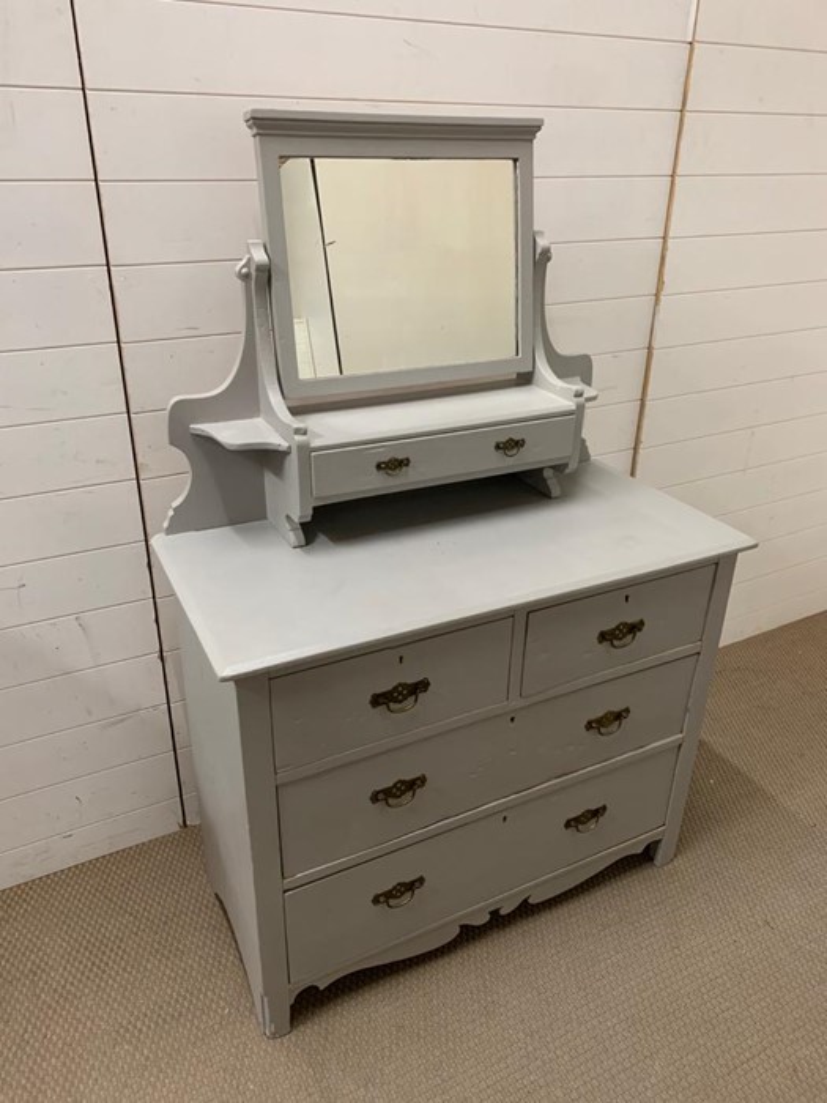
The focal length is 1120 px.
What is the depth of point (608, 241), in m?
2.441
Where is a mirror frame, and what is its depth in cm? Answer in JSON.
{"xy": [389, 144], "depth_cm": 193.9}
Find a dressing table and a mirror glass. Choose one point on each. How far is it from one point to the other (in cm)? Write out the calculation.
Dressing table: at (418, 571), depth: about 193.4 cm
Mirror glass: at (400, 262), depth: about 203.6 cm
Difference in the image plane: about 55.8 cm
Depth difference = 203.6 - 193.4 = 10.2 cm
Straight-line distance = sqrt(difference in the image plane^2 + depth difference^2) = sqrt(55.8^2 + 10.2^2) = 56.7 cm
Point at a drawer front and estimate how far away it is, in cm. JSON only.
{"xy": [474, 765], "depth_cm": 202.0}
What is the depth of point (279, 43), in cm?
196.1
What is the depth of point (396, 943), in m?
2.113
